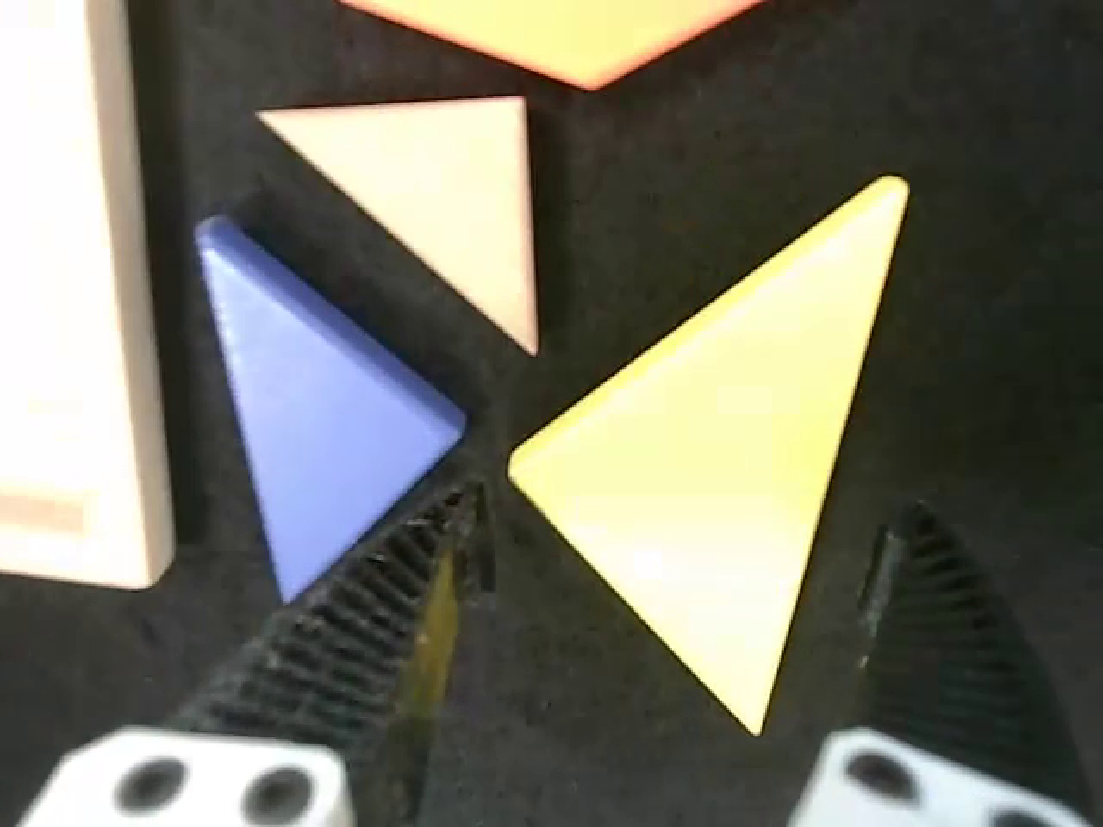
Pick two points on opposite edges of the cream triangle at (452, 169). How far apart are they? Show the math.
Physical span ≈ 2.5 cm
Edge pixels: (396, 235), (515, 98)
Apparent span = sqrt((515 - 396)^2 + (235 - 98)^2) = 181 px
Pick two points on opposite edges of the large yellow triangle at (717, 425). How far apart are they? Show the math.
Physical span ≈ 4.0 cm
Edge pixels: (591, 391), (836, 459)
Apparent span = sqrt((836 - 591)^2 + (459 - 391)^2) = 254 px
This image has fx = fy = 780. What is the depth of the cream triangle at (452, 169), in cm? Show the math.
Distance = focal length * physical span / apparent span = 780 * 2.5 / 181 = 10.8 cm
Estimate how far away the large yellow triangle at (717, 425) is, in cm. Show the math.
Distance = focal length * physical span / apparent span = 780 * 4.0 / 254 = 12.3 cm
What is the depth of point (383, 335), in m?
0.12
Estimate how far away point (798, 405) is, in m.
0.12
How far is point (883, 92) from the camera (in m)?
0.10
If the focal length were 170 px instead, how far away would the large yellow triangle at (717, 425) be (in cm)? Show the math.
Distance = focal length * physical span / apparent span = 170 * 4.0 / 254 = 2.7 cm
